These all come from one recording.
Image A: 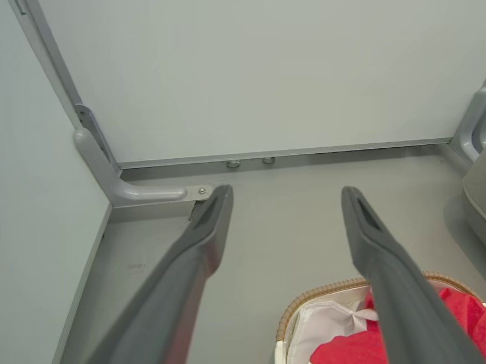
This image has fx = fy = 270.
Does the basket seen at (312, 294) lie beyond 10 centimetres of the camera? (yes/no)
Yes

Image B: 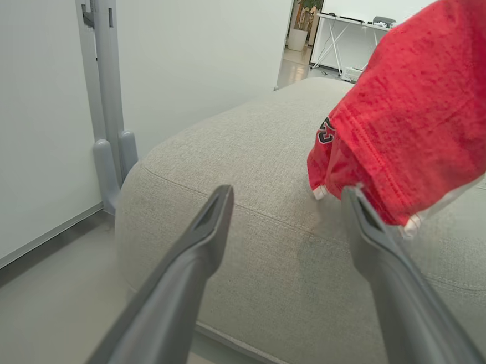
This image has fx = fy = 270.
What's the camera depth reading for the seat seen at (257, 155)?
39.3 centimetres

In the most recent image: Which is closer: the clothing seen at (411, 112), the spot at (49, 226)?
The clothing seen at (411, 112)

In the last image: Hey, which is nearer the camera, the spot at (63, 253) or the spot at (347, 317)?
The spot at (347, 317)

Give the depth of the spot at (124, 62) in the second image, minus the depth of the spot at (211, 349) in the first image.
15.4 centimetres

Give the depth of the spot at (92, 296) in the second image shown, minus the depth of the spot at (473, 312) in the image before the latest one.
25.5 centimetres

